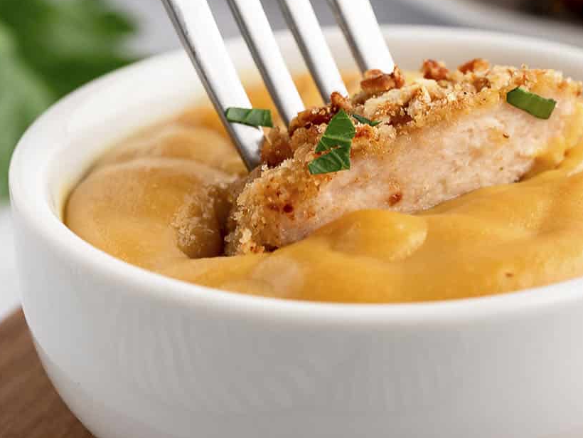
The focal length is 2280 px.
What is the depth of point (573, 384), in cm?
26.6
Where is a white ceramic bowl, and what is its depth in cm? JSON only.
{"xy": [375, 362], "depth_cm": 25.8}
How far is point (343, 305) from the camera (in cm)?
25.9
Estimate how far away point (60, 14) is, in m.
0.412
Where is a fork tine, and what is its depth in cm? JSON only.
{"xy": [186, 1], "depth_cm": 29.6}
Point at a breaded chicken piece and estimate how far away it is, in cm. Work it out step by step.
Pixel: (405, 147)
Edges: (233, 209), (579, 90)
Apparent span = sqrt((579 - 233)^2 + (209 - 90)^2) = 366 px
True span: about 4.6 cm
Distance = focal length * true span / apparent span = 2280 * 4.6 / 366 = 28.7 cm
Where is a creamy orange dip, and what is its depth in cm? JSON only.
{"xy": [388, 245], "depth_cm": 27.2}
